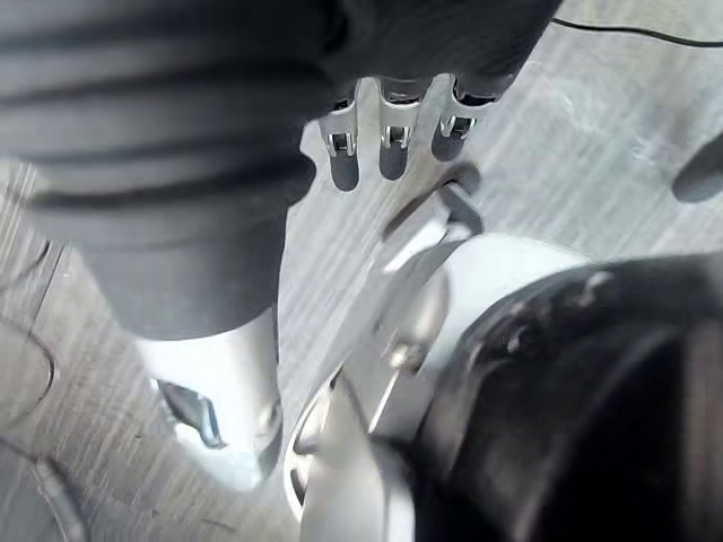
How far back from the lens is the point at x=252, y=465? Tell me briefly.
Around 11.2 cm.
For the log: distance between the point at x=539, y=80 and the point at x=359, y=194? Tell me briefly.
About 31.4 cm, straight-line.
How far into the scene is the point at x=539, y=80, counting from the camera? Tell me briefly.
Close to 50.8 cm.
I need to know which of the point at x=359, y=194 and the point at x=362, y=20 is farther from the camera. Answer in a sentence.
That would be the point at x=359, y=194.
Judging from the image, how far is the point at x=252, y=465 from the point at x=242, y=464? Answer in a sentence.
It's about 0.3 cm.
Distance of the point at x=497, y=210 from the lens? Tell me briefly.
About 57.0 cm.
